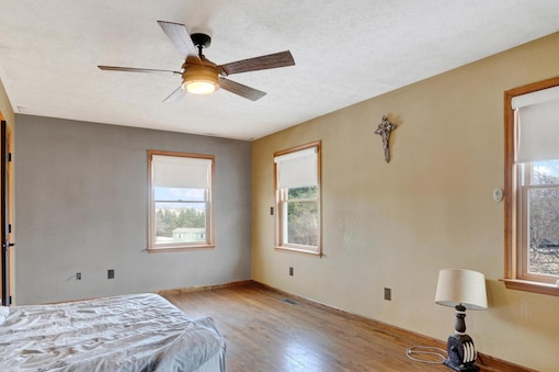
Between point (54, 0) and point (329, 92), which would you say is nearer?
point (54, 0)

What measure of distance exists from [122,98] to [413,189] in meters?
3.38

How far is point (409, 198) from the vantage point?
3.63 meters

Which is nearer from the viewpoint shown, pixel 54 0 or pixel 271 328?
pixel 54 0

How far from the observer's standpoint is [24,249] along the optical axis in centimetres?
435

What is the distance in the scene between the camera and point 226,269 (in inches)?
233

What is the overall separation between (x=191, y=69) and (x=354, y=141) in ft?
8.13

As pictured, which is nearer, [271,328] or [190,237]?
[271,328]

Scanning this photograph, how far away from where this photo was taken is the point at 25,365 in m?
1.61

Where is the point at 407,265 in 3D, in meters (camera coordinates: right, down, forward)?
(1.34, 0.84, 3.60)

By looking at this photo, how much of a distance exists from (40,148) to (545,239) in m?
5.74

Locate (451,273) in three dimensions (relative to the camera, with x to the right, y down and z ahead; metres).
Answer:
(1.45, 0.75, 2.91)

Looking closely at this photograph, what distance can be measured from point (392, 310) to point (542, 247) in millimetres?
1539

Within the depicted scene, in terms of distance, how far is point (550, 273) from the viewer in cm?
269

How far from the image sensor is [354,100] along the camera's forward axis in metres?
4.18

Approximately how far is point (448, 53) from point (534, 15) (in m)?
0.62

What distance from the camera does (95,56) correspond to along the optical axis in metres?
2.87

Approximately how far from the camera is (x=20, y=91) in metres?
3.62

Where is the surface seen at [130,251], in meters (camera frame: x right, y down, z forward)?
(-2.28, 1.01, 5.07)

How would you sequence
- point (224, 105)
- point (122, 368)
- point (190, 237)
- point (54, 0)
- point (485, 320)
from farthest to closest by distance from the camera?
point (190, 237)
point (224, 105)
point (485, 320)
point (54, 0)
point (122, 368)

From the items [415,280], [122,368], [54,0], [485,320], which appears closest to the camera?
[122,368]

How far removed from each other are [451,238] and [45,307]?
355 cm

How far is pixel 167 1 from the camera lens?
215cm
